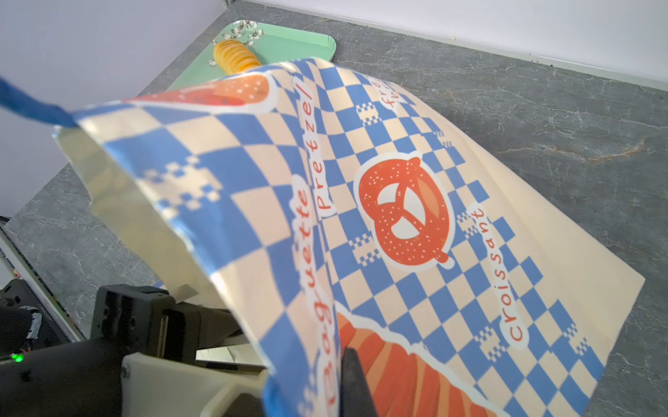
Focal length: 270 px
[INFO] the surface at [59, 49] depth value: 22.3 inches
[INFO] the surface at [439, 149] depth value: 8.3 inches
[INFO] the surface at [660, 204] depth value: 12.7 inches
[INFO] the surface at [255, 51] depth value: 24.0 inches
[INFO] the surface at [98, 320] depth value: 6.6 inches
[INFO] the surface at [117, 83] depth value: 26.0 inches
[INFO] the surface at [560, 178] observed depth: 14.1 inches
